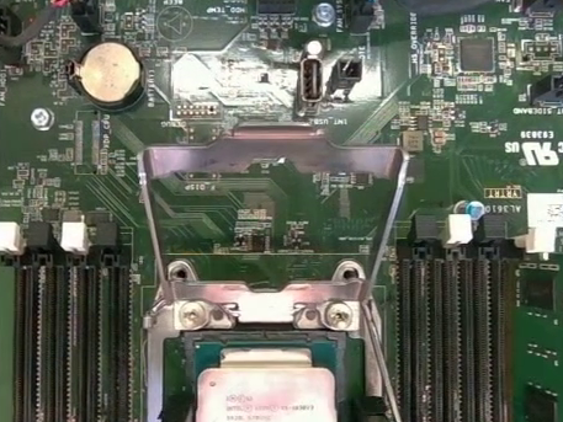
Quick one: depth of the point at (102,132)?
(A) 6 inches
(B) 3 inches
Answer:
(A) 6 inches
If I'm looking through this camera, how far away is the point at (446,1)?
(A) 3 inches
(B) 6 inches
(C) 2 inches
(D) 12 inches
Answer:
(B) 6 inches
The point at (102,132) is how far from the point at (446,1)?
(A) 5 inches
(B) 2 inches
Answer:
(A) 5 inches
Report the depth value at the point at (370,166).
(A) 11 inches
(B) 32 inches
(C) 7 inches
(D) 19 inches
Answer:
(C) 7 inches
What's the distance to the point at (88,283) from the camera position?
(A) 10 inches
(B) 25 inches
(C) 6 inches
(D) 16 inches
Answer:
(C) 6 inches
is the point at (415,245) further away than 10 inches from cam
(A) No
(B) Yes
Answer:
(A) No
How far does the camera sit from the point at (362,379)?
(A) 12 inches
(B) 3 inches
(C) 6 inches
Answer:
(C) 6 inches
